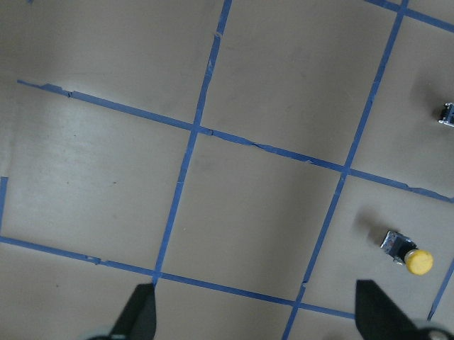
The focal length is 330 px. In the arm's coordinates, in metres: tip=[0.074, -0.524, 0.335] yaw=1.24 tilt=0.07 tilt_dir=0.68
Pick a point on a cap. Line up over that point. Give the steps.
Cap: pixel (418, 260)
Where the gripper would land: (222, 175)
Gap right in the image ≈ 0.270 m
Gap up in the image ≈ -0.119 m
Image right, in the arm's axes = (cos(yaw), sin(yaw)) = (cos(1.24), sin(1.24)) = (0.325, 0.946)
Image up, in the arm's axes = (-sin(yaw), cos(yaw)) = (-0.946, 0.325)
Move = gap right * image right + gap up * image up = 0.270 * (0.325, 0.946) + (-0.119) * (-0.946, 0.325) = (0.200, 0.217) m
New position = tip + move = (0.074, -0.524) + (0.200, 0.217) = (0.274, -0.307) m
Distance to move = sqrt(0.200^2 + 0.217^2) = 0.295 m
Lined up before the move (within 0.02 m)? 0.295 >= 0.02, so no
